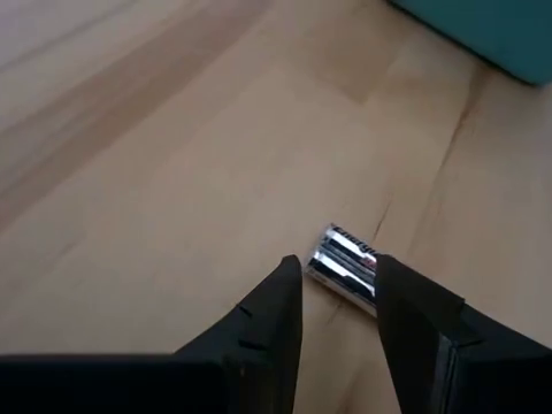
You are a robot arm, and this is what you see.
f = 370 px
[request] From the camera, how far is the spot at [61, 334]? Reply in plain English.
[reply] About 101 millimeters from the camera.
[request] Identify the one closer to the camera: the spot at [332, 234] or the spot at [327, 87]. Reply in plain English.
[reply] The spot at [332, 234], by the look of it.
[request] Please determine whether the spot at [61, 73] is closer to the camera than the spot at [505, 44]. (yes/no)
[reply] Yes
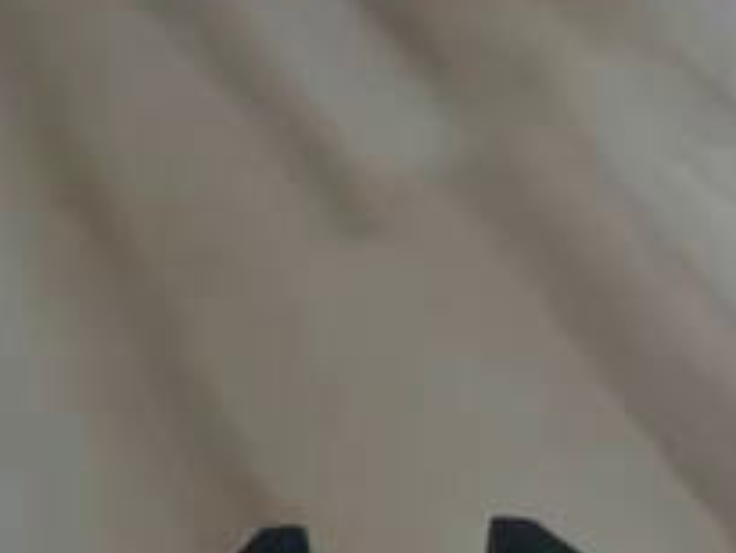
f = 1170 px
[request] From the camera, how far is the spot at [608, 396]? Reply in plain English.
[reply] About 362 millimeters from the camera.
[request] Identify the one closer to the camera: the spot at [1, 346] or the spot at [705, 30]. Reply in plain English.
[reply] The spot at [1, 346], by the look of it.
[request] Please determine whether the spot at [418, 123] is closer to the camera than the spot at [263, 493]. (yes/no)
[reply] No
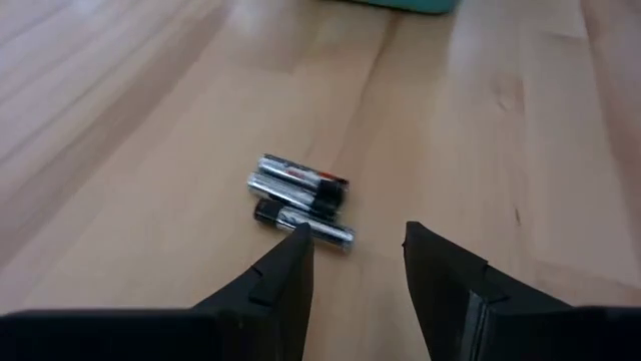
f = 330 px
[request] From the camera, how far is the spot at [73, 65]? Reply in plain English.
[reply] About 214 millimeters from the camera.
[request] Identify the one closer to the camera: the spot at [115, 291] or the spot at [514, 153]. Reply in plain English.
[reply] The spot at [115, 291], by the look of it.
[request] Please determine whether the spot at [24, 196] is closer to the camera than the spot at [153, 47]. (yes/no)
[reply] Yes
